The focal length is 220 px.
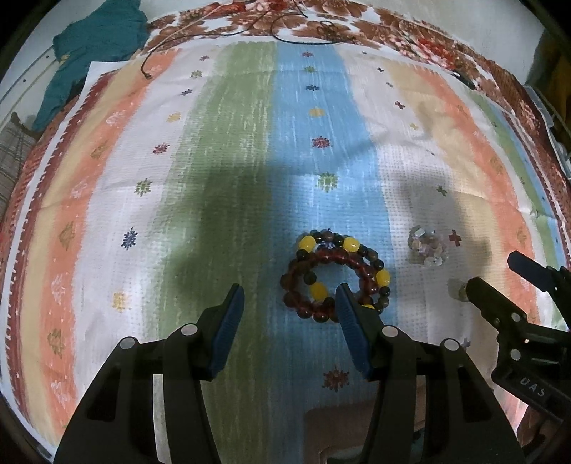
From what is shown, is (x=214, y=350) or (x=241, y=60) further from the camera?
(x=241, y=60)

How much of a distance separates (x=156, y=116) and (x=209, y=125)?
0.098 m

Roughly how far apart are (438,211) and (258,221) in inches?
7.47

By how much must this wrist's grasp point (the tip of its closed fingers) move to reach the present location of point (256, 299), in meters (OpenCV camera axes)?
(-0.025, 0.015, 0.033)

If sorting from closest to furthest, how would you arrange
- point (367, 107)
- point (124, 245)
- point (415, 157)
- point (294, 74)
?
point (124, 245) < point (415, 157) < point (367, 107) < point (294, 74)

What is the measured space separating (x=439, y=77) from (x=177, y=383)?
0.672m

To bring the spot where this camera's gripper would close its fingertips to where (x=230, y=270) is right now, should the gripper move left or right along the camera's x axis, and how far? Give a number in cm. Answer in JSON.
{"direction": "left", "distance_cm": 4.7}

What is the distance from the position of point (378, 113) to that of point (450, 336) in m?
0.287

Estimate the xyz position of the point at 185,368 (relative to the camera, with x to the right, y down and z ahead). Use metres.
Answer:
(-0.034, 0.043, 0.056)

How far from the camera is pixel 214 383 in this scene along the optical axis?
134 mm

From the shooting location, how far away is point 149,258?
16.6 centimetres

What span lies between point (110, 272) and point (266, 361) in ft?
0.547

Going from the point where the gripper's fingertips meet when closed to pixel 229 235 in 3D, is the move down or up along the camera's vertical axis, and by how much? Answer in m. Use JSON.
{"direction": "up", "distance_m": 0.035}

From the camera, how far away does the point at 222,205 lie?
0.190m

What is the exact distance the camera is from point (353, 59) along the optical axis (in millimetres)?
316

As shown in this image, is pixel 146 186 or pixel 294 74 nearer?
pixel 146 186

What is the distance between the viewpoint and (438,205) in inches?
7.93

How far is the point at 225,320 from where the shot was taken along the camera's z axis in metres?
0.088

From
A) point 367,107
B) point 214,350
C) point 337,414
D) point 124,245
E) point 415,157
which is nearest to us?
point 214,350

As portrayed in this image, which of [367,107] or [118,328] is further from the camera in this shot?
[367,107]

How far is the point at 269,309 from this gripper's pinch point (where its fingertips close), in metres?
0.041

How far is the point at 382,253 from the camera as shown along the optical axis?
183 millimetres

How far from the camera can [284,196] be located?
19.7 cm

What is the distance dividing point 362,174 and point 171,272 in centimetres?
20.3

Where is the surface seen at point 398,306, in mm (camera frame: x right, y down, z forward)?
(95, 61, 167)

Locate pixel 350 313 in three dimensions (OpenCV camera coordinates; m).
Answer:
(0.028, 0.035, 0.093)

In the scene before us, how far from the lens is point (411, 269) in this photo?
178mm
